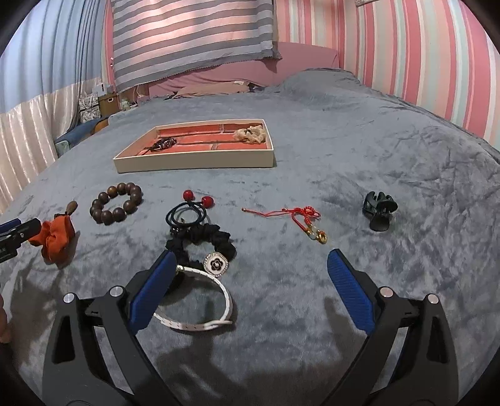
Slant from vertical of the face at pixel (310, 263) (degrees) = 90
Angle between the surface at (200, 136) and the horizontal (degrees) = 2
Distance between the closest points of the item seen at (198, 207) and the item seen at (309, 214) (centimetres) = 4.5
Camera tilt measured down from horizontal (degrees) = 38
